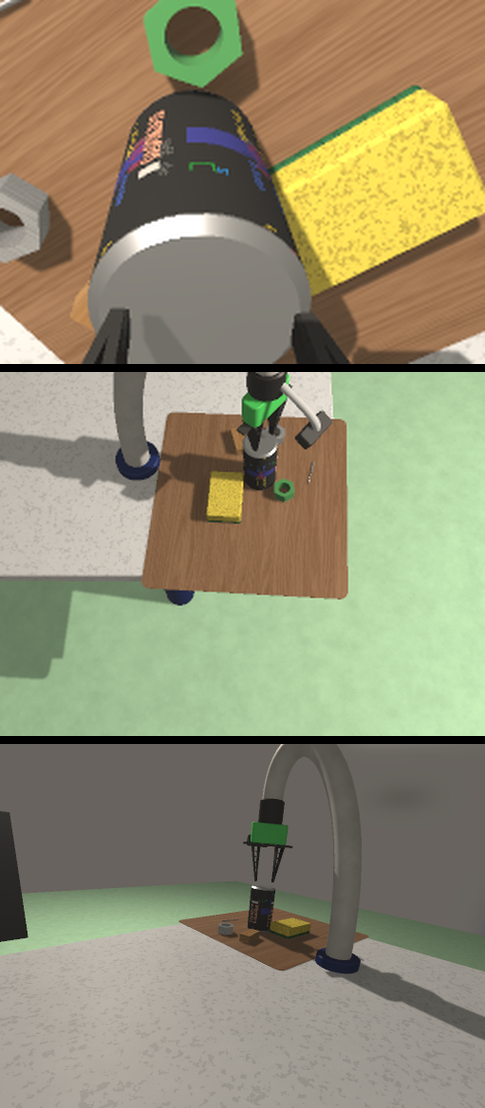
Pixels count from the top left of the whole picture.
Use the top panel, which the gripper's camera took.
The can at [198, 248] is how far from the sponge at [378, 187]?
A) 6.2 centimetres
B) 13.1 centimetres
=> B) 13.1 centimetres
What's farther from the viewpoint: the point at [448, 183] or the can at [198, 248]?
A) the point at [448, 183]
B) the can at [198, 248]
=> A) the point at [448, 183]
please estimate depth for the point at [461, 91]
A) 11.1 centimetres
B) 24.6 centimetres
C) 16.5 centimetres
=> B) 24.6 centimetres
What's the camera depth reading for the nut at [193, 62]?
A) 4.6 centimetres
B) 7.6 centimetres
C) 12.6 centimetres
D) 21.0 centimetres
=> D) 21.0 centimetres
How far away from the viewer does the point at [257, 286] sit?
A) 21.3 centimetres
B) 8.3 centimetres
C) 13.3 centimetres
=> C) 13.3 centimetres
